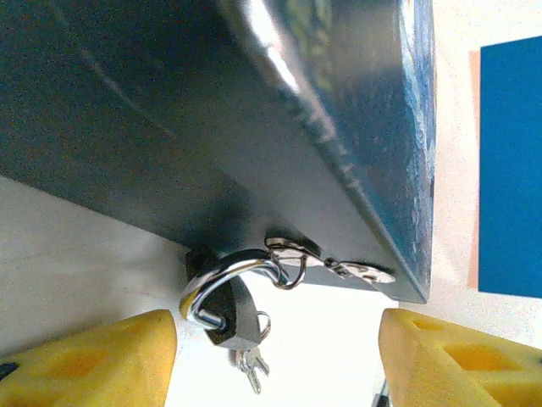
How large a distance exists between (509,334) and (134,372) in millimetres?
687

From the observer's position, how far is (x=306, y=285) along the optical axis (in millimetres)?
213

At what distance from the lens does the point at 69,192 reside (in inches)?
2.98

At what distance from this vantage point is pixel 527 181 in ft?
1.761

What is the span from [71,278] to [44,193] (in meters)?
0.022

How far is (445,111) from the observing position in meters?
0.582

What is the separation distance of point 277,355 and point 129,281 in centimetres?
11.0

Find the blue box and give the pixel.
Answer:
[212, 110]

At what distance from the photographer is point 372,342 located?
1.274 feet

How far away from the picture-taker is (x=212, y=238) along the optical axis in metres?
0.097

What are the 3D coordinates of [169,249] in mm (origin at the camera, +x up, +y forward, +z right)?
(-16, 111, -34)

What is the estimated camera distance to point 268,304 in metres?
0.169

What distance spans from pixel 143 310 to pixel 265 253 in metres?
0.044

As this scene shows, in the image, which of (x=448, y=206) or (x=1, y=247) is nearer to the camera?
(x=1, y=247)

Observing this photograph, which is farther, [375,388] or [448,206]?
[448,206]

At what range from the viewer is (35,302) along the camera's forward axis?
75mm

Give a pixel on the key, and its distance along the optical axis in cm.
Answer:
(251, 365), 15.1 cm

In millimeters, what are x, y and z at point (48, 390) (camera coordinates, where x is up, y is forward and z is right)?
(-33, 58, -39)

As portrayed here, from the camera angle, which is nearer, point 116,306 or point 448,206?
point 116,306
